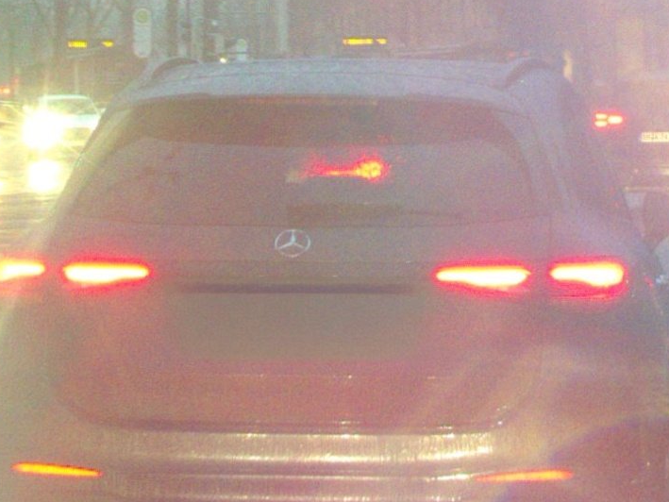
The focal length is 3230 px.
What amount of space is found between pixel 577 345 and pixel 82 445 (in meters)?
1.20

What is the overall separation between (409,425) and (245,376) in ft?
1.33

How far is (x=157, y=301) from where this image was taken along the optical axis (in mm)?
7693

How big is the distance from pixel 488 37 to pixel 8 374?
139 centimetres

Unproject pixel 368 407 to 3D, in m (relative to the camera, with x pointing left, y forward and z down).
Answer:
(-0.08, 7.69, 0.37)

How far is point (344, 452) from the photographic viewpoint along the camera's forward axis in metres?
7.69

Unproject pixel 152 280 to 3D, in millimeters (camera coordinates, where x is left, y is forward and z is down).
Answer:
(433, 7733, 71)

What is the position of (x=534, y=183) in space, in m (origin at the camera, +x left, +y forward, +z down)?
(-0.47, 7.65, -0.16)

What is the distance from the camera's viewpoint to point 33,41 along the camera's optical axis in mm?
7717

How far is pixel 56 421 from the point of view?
7.75m

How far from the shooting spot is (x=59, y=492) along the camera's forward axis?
7.76 meters

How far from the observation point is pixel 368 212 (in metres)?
7.69

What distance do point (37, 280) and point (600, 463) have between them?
143 cm

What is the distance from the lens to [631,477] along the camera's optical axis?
24.9 ft

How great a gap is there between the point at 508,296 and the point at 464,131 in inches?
16.0

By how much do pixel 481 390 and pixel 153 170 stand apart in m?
0.95

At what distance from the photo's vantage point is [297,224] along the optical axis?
303 inches

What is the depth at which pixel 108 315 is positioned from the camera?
7714 mm
